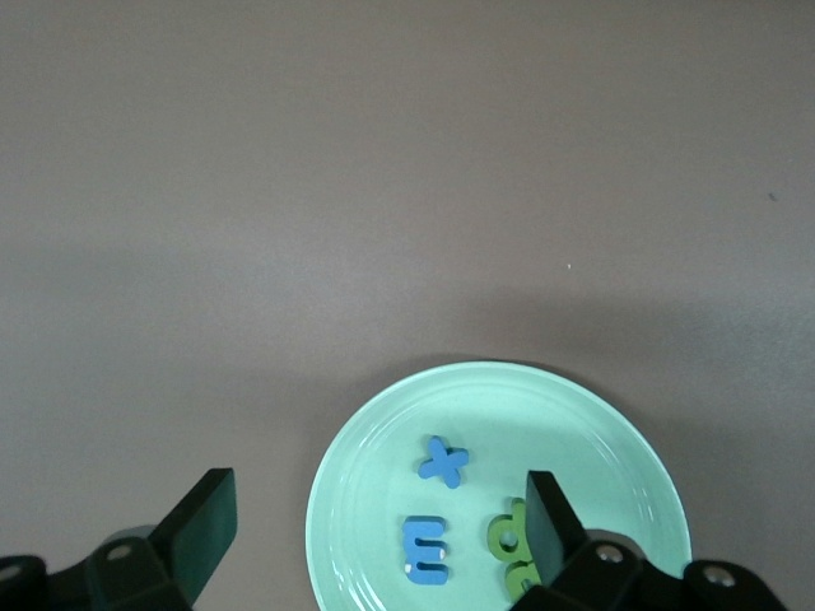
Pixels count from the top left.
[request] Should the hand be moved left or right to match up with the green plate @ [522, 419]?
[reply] Right for the green plate.
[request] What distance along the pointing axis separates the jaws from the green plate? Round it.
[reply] About 11 cm along the axis.
